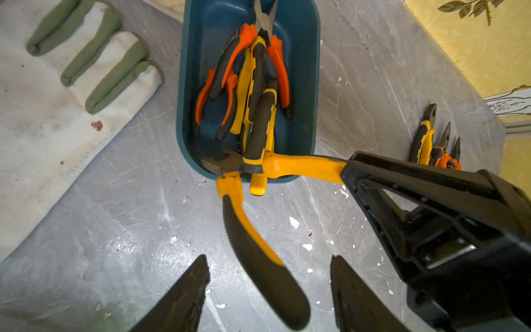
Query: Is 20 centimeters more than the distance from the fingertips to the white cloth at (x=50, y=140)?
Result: nope
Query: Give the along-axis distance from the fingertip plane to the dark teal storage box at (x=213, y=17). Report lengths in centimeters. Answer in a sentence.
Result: Ignoring sideways offset, the dark teal storage box at (x=213, y=17) is ahead of the fingertips along the gripper's axis by 24.9 centimeters.
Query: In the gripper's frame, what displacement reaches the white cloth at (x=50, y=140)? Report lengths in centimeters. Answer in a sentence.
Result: Measured from the fingertips in gripper coordinates, the white cloth at (x=50, y=140) lies 21.9 centimeters to the left, 2.1 centimeters up and 11.4 centimeters forward.
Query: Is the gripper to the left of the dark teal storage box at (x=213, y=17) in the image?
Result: nope
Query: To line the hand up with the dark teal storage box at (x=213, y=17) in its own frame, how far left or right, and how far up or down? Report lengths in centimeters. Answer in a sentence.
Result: Aligning the claw with the dark teal storage box at (x=213, y=17) in the gripper frame takes 7.5 centimeters to the left and 13.7 centimeters up.
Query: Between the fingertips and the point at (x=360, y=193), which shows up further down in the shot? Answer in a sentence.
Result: In the shot, the fingertips appear further down.
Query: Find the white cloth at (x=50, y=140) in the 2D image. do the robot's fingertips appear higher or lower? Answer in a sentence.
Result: In the 2D image, the robot's fingertips appear lower than the white cloth at (x=50, y=140).
